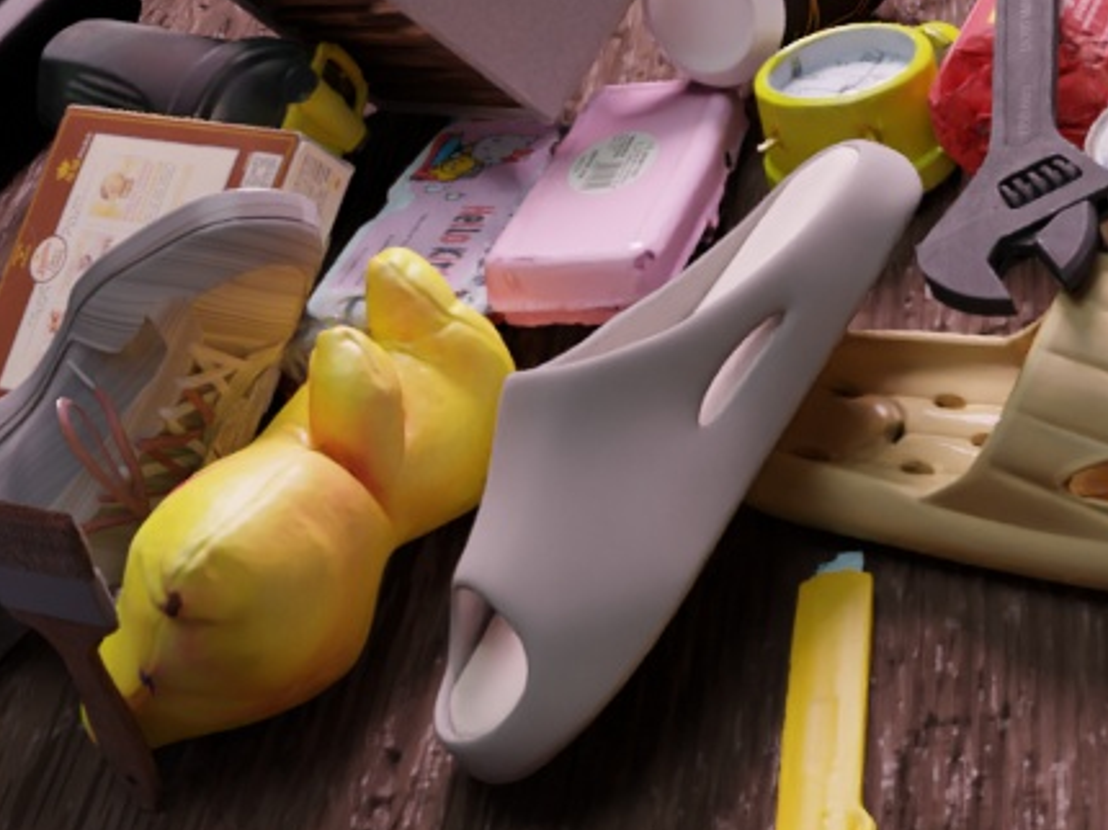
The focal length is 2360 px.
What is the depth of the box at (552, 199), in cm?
99.0
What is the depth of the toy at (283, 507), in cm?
84.4
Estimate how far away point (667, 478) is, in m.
0.754
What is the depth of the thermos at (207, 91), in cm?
114.4
